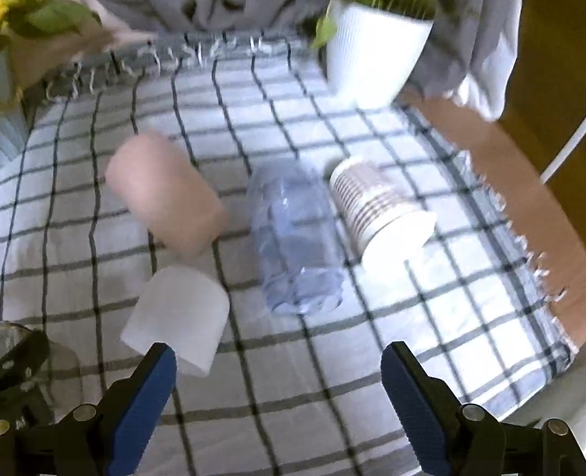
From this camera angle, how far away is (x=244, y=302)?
0.26m

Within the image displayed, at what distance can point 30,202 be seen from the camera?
11.40 inches

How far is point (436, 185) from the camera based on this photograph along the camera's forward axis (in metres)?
0.36

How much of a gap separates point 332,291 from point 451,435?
6.50 inches

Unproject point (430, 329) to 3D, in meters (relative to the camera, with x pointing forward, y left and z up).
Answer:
(0.266, -0.125, -0.080)

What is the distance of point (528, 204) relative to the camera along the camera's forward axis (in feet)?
1.26

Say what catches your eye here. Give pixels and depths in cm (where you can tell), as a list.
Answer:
- white ribbed pot (371, 56): 35.4 cm
- clear bluish ribbed bottle (295, 241)
- patterned paper cup (379, 209): 25.6 cm

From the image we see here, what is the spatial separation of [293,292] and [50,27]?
0.43 m

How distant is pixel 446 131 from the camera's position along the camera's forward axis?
44.0 cm

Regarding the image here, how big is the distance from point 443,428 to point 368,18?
390mm

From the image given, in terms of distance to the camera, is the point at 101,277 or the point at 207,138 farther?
the point at 207,138

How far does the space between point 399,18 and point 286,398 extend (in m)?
0.40

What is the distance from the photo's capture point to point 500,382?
242 mm

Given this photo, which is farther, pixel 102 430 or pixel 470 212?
pixel 470 212

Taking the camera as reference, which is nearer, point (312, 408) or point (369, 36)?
point (312, 408)

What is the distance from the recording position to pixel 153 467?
0.18 meters

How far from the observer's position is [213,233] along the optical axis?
0.27 meters

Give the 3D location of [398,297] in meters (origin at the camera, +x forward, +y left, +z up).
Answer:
(0.280, -0.096, -0.052)
